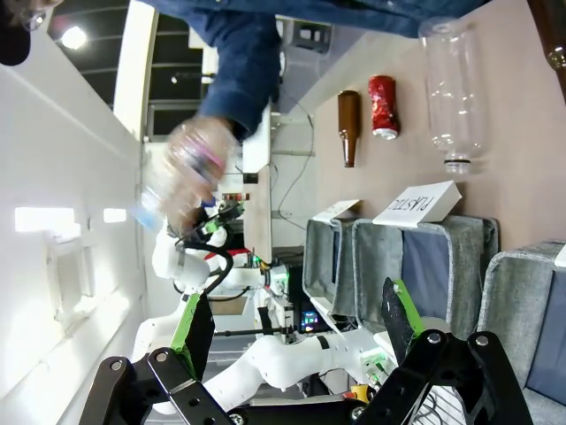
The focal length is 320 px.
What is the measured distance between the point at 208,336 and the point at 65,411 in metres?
3.102

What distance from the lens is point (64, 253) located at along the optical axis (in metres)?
2.514

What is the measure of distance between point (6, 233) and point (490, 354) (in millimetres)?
2506

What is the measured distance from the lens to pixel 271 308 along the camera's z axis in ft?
6.867

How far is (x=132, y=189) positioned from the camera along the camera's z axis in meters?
5.082

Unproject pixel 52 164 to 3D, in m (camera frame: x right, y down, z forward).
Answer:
(-2.046, -0.488, 2.315)

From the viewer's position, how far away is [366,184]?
0.765m

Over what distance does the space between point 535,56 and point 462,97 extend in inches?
6.22

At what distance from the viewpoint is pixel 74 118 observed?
2.688 meters

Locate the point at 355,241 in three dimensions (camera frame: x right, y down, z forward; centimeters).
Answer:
(14.3, 4.3, 62.5)

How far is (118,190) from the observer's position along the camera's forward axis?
4299 mm

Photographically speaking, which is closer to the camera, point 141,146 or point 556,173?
point 556,173

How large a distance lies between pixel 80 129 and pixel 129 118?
8.546ft

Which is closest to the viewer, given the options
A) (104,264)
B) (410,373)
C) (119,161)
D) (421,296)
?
(410,373)

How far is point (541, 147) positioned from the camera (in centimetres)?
29.8

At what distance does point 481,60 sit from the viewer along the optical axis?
374 millimetres

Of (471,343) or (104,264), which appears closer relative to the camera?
(471,343)

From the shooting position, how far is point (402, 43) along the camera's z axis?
1.875 metres

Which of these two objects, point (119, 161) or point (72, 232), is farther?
point (119, 161)

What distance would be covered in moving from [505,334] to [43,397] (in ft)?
9.431

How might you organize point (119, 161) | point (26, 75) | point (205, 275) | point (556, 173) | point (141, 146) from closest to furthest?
1. point (556, 173)
2. point (205, 275)
3. point (26, 75)
4. point (119, 161)
5. point (141, 146)

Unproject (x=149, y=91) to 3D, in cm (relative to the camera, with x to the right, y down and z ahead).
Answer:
(-265.6, -253.9, 570.0)

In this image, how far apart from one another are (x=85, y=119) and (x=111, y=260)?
6.185 ft
